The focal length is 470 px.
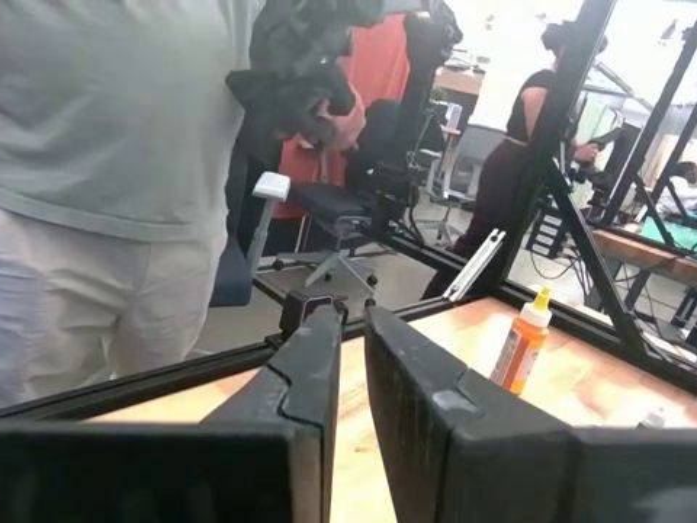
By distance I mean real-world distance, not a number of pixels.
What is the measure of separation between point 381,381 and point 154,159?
1.428 ft

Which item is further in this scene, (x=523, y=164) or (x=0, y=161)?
(x=523, y=164)

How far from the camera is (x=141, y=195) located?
1.524 ft

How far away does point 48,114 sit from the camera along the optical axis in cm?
39.4

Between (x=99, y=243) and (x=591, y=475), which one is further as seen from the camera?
(x=99, y=243)

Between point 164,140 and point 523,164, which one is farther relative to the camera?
point 523,164

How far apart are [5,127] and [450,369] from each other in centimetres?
47.5

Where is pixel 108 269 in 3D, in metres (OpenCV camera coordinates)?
(-0.253, 0.008, 0.473)

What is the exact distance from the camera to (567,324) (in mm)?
801

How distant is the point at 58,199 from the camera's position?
42.2 cm

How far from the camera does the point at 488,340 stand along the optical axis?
67.1 centimetres

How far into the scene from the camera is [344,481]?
1.121 ft

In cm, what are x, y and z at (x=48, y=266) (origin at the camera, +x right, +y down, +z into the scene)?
(-29.5, 0.5, 43.4)

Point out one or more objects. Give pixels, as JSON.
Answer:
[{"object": "table", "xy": [436, 343]}]

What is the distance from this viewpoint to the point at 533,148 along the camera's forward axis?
798 millimetres

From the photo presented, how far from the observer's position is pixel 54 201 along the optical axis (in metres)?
0.422

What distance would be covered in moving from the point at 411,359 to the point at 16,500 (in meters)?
0.059

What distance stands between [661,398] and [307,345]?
70.3 centimetres
